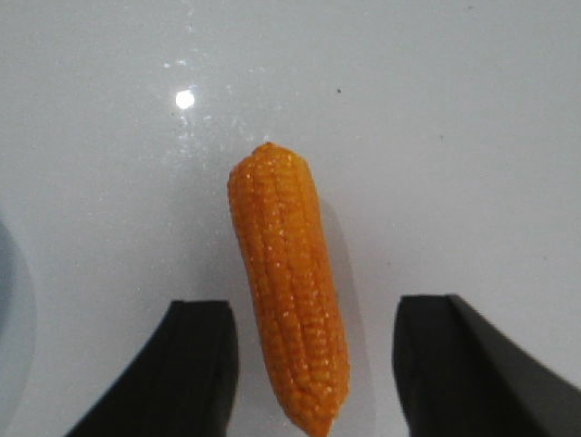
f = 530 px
Q1. Is point column 254, row 72 in front of the corn at column 290, row 283, as seen from the camera?
A1. No

Q2. Measure how far the corn at column 290, row 283 and point column 570, row 164 are from each other. [meters]
A2. 0.168 m

Q3. Say the depth of point column 189, row 169. [meters]
A3. 0.310 m

Q4. Next, the distance between point column 189, row 169 and point column 254, row 72. [meters]
A4. 0.071 m

